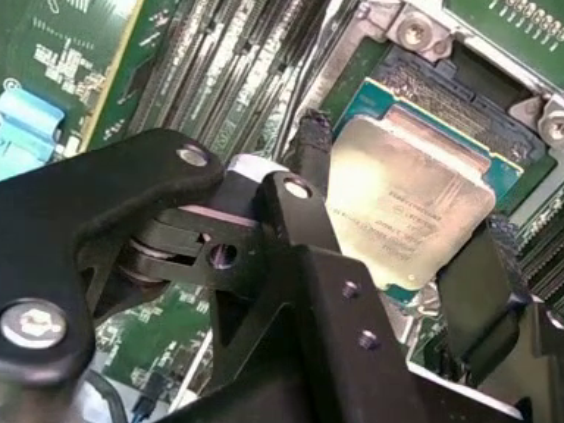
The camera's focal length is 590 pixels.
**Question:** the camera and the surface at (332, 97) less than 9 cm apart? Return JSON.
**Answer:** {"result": false}

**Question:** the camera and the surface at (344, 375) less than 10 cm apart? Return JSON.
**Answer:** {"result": true}

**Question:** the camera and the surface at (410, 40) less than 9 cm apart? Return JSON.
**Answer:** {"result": false}

